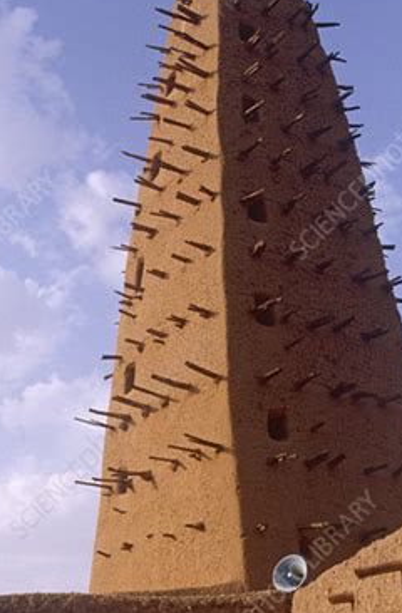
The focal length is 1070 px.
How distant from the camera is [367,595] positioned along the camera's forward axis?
949 cm

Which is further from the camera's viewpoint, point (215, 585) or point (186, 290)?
point (186, 290)

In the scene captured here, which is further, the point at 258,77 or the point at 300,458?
the point at 258,77

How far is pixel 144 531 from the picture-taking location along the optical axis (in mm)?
18258

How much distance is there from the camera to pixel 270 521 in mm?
16543

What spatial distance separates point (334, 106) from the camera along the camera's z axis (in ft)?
74.1

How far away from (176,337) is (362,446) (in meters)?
3.77

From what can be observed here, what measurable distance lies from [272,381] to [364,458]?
2.15 metres

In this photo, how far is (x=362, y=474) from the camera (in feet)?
59.7

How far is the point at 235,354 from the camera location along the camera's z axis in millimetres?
17811

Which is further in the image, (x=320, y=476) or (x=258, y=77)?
(x=258, y=77)

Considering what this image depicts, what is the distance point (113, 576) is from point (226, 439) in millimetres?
3857

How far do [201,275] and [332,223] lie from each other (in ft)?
10.5

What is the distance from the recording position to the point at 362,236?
2128 cm

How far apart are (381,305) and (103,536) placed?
22.4 feet

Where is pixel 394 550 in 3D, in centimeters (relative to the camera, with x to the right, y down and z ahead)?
(158, 198, 867)

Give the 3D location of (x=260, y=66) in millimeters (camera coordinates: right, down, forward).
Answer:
(1133, -4618, 21478)

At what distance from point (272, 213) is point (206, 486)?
5.43 m

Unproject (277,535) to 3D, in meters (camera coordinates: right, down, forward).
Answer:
(1.19, 3.54, 16.47)

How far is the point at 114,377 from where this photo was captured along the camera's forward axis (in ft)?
68.8

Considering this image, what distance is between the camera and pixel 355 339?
1967 centimetres
